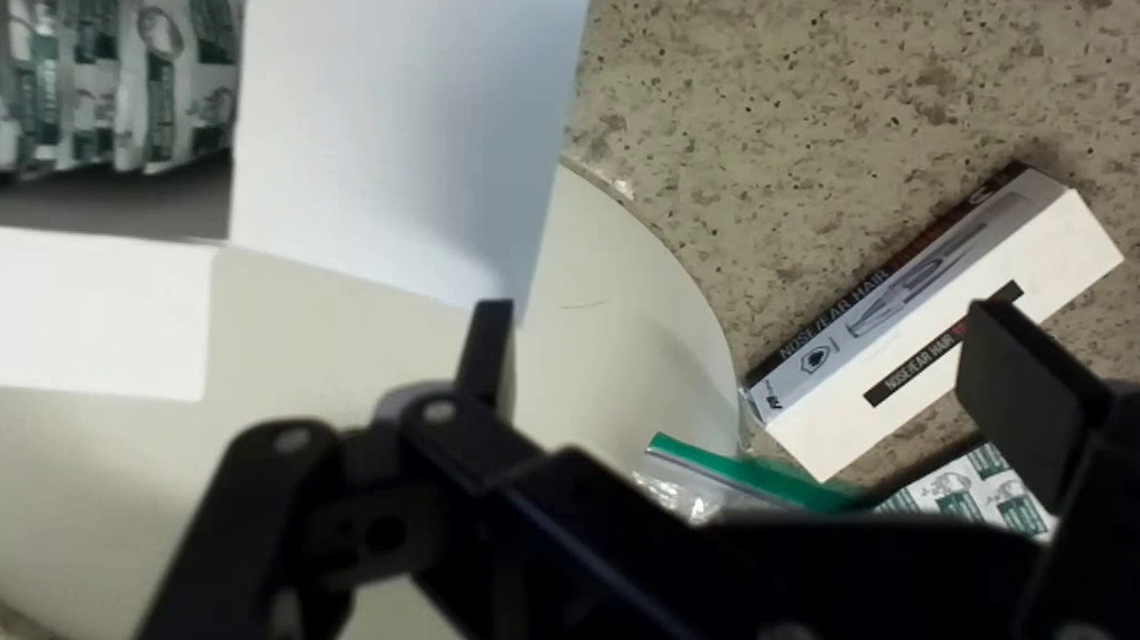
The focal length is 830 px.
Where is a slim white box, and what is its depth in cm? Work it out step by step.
Pixel: (900, 348)
Edges: (750, 446), (1083, 200)
Span in pixels = sqrt((1083 - 750)^2 + (446 - 200)^2) = 414 px
Physical span ≈ 18.3 cm
Depth = focal length * physical span / span in pixels = 830 * 18.3 / 414 = 36.7 cm
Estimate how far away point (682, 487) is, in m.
0.41
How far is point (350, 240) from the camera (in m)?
0.17
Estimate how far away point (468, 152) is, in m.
0.16
